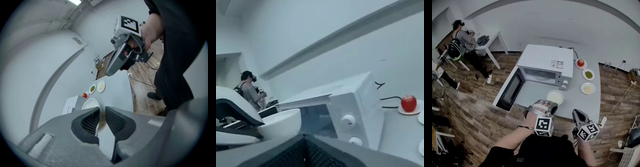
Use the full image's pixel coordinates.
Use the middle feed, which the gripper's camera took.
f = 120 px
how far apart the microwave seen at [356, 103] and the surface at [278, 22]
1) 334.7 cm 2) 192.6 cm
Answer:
2
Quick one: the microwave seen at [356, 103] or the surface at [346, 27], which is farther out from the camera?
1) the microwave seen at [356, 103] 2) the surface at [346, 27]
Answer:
2
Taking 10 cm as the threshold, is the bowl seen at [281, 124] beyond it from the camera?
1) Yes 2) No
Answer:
1
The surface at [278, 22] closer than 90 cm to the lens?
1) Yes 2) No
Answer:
2
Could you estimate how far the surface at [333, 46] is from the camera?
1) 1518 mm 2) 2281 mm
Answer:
1
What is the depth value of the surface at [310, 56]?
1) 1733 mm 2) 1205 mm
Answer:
1
